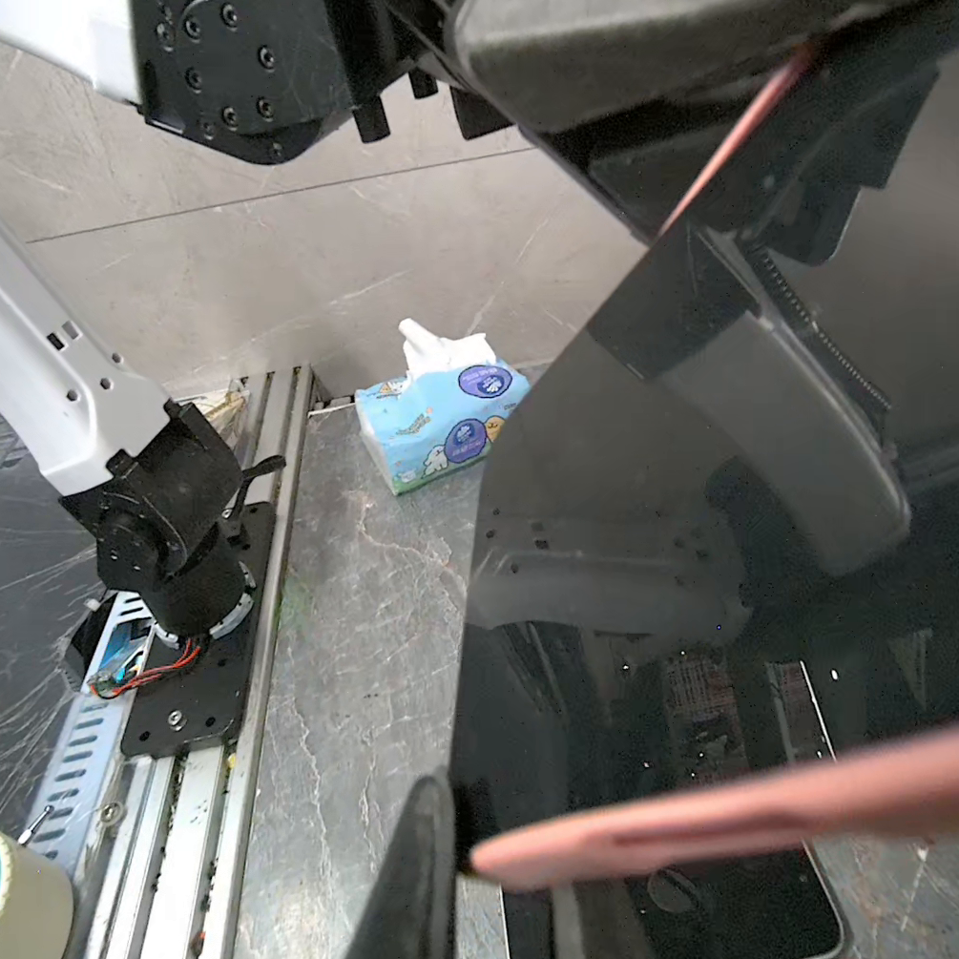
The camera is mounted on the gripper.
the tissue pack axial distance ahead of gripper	41 centimeters.
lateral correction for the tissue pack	Left.
